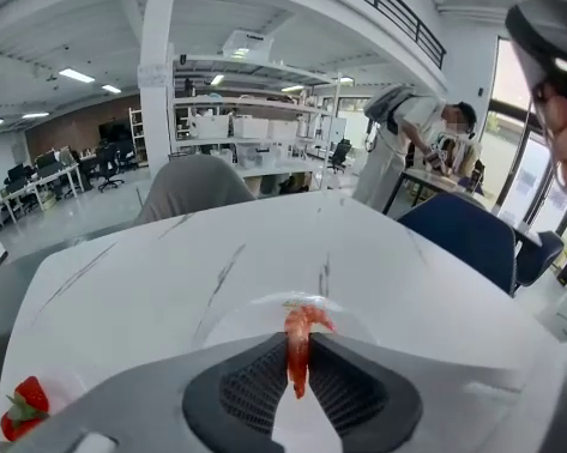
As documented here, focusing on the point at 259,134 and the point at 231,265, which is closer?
the point at 231,265

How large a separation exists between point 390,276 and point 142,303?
0.321 meters

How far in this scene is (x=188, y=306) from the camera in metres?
0.177

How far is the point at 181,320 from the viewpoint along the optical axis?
0.161 m

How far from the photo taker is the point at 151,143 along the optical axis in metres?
1.429

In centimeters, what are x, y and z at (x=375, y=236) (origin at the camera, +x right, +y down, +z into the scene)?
(17.1, 1.7, 30.9)

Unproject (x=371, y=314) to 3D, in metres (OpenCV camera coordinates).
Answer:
(0.097, 0.098, 0.173)

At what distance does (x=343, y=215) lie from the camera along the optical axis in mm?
378

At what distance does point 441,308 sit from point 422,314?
0.038 metres

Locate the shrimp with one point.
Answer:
(300, 349)

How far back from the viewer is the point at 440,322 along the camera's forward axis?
0.153 meters

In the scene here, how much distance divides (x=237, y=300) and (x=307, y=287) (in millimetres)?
83

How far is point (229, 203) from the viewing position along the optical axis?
627mm

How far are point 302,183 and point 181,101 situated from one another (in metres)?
1.909

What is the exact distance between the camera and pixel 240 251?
0.261 meters

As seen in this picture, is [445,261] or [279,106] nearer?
[445,261]

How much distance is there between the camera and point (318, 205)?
16.18 inches

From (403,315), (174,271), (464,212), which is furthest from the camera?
(464,212)
